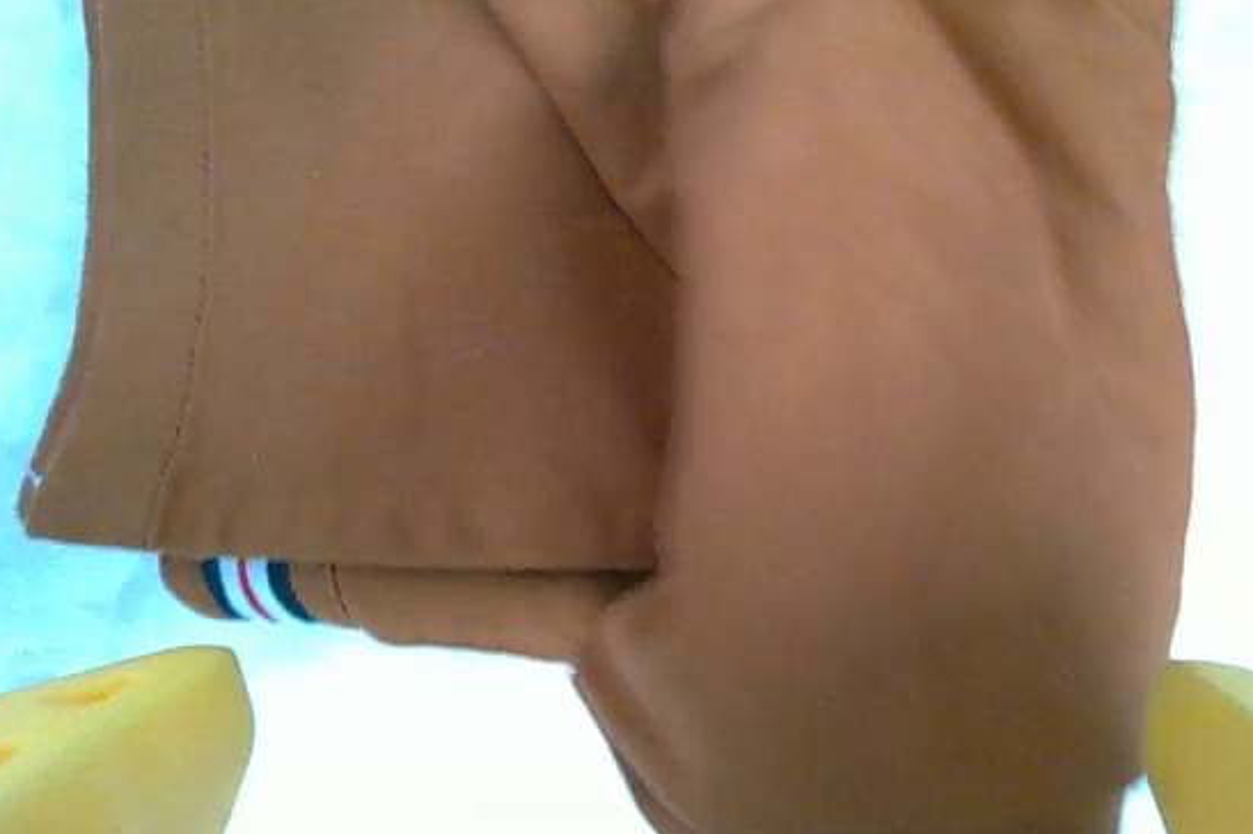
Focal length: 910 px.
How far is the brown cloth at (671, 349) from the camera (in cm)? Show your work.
Actual size ~ 21.6 cm
Edge pixels: (83, 302), (1190, 391)
Apparent size = sqrt((1190 - 83)**2 + (391 - 302)**2) = 1111 px
Depth = focal length * actual size / apparent size = 910 * 21.6 / 1111 = 17.7 cm
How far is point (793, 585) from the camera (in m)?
0.13
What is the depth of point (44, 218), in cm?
21.3
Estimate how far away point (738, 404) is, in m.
0.13
